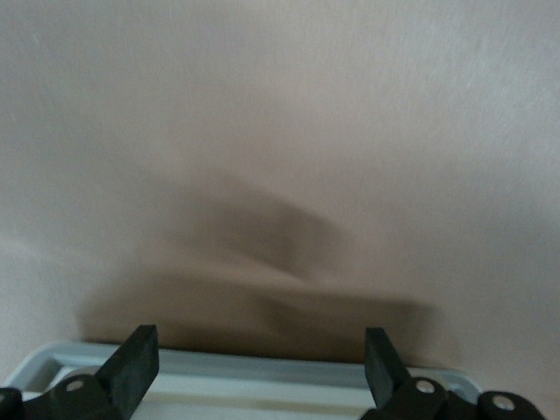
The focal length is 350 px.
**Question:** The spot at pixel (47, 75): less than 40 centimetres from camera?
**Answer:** Yes.

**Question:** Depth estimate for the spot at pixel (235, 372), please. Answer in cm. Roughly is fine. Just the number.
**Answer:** 22

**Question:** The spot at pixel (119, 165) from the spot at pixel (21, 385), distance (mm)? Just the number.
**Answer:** 140

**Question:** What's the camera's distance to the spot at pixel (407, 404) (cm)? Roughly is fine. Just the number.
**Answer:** 10

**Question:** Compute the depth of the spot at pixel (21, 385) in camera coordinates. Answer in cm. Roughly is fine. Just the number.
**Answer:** 20

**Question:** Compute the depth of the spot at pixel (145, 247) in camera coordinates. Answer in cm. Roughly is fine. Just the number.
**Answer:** 20

